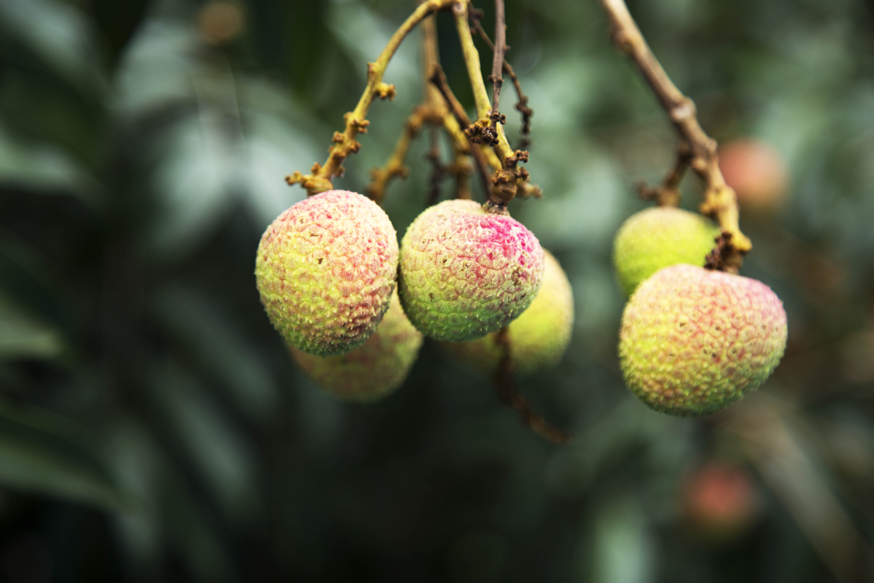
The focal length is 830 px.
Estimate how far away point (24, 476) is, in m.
0.178
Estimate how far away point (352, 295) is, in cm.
12.2
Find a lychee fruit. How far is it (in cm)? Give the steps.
Location: (699, 339)
Opposite edges: (620, 362), (785, 315)
Size in pixels = √((785 − 620)² + (362 − 315)²) = 172 px
True size ≈ 2.9 cm
Distance from the camera = focal length × true size ÷ size in pixels = 830 × 2.9 ÷ 172 = 14.0 cm
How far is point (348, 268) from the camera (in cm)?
12.2
